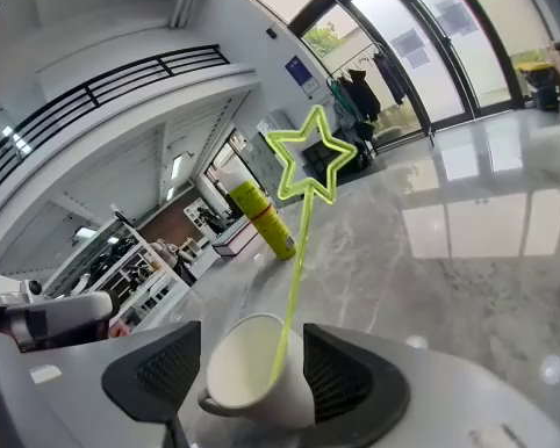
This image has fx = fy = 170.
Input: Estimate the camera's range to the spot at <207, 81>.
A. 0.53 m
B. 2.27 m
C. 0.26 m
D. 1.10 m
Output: B
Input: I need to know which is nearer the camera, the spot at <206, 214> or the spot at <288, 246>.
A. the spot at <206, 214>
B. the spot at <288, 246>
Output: B
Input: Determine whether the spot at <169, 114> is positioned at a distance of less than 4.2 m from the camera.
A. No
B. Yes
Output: B
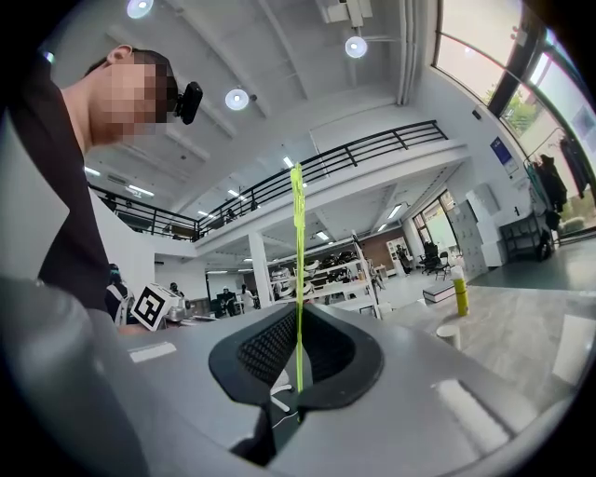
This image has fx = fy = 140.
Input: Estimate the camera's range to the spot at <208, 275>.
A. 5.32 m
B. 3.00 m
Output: A
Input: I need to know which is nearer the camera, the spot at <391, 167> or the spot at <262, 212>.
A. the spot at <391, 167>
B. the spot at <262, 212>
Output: A
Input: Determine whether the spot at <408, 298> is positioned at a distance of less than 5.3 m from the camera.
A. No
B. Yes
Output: B
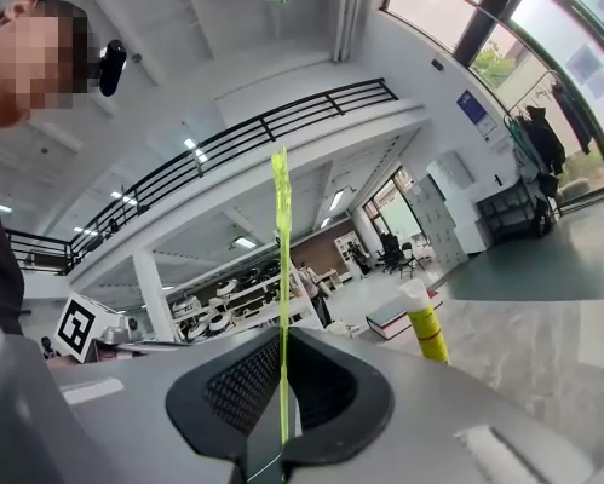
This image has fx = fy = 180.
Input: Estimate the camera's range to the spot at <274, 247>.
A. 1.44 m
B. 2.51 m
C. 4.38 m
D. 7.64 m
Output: B
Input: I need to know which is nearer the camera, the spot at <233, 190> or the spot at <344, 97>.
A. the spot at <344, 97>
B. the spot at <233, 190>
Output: B
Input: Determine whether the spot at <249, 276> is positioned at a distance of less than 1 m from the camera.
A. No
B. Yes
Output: A
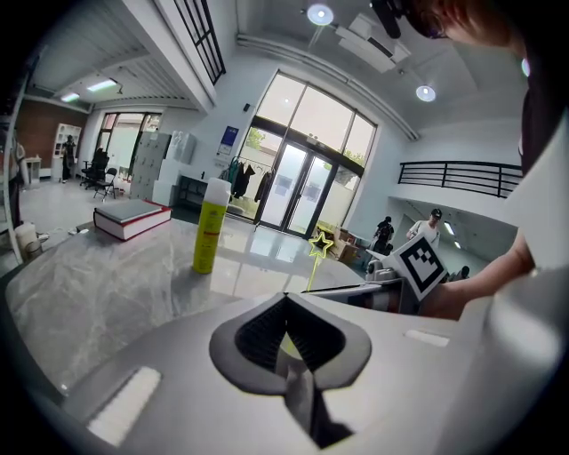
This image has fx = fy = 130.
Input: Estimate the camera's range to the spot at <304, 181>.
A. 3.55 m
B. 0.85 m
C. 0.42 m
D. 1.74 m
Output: A
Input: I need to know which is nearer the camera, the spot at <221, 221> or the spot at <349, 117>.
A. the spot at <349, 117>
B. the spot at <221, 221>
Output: B
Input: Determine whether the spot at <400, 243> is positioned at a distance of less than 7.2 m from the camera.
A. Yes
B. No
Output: A
